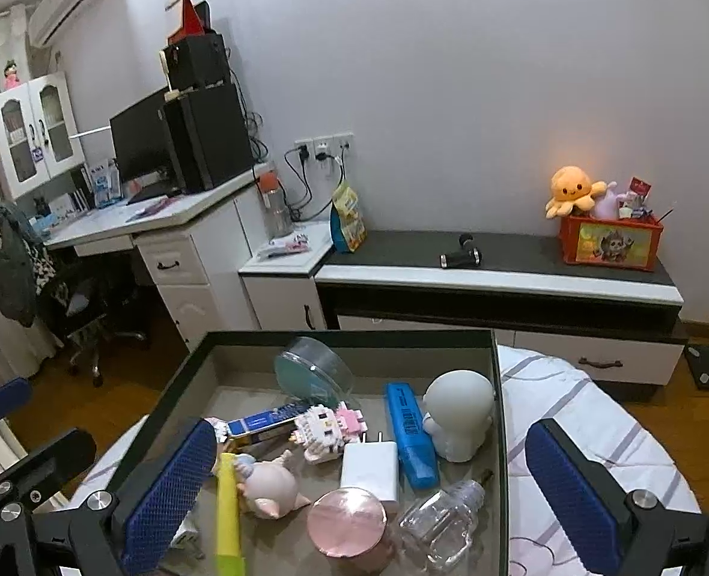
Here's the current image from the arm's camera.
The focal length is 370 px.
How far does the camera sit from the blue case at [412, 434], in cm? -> 25.6 centimetres
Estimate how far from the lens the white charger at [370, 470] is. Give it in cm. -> 22.9 centimetres
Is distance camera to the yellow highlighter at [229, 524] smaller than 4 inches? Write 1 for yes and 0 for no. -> 0
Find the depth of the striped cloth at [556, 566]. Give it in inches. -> 6.2 inches
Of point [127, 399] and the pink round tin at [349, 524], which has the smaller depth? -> The pink round tin at [349, 524]
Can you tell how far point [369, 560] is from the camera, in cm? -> 16.8 centimetres
